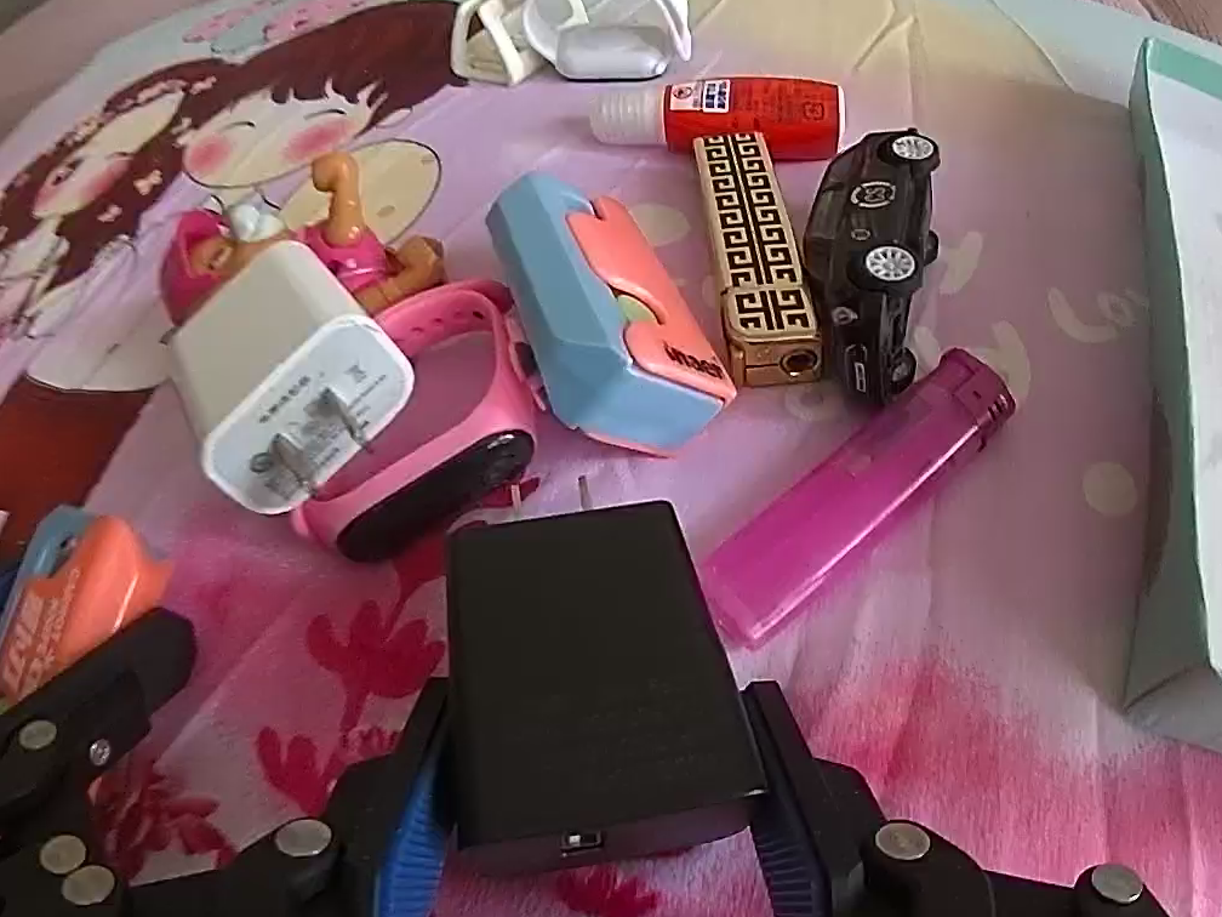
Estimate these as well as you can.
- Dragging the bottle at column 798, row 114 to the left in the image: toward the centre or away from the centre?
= toward the centre
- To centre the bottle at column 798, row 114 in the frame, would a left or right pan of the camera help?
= right
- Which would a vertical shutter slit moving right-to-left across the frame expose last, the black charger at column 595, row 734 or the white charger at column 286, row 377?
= the white charger
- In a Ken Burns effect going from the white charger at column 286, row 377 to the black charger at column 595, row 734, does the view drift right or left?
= right
